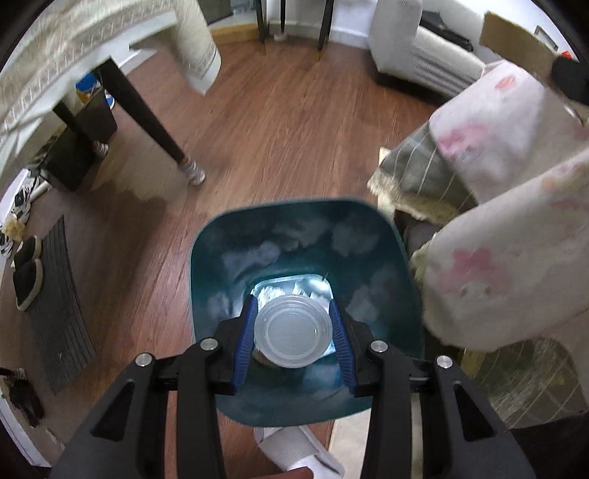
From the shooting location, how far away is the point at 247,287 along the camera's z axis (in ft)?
1.496

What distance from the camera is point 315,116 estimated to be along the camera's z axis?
2.312 ft

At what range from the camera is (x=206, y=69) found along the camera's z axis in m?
0.275

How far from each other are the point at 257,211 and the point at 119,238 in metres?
0.527

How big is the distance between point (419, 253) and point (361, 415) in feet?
1.345

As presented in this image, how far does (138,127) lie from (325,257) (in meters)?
0.887

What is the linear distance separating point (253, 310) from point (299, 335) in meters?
0.029

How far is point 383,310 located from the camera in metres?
0.281

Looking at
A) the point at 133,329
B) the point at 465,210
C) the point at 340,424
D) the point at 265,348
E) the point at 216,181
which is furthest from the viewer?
the point at 216,181

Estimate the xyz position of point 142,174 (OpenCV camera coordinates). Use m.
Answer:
(-0.484, -0.212, 0.589)

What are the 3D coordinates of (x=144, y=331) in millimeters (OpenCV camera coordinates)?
(-357, 216, 422)

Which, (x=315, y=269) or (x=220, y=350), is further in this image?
(x=315, y=269)

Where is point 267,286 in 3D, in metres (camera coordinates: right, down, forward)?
(-0.056, 0.098, 0.464)

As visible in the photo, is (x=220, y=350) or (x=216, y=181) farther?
(x=216, y=181)

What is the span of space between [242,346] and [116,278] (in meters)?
0.597

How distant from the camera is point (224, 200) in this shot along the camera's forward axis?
0.562 meters

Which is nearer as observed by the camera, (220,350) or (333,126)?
(220,350)

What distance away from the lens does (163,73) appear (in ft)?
2.869

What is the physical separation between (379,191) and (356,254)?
105 millimetres

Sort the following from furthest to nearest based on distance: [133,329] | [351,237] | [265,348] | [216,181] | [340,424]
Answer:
[216,181] → [133,329] → [340,424] → [351,237] → [265,348]

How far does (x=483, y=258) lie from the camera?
13.5 cm

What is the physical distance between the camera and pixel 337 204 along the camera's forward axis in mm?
250

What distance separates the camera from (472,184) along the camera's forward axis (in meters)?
0.184
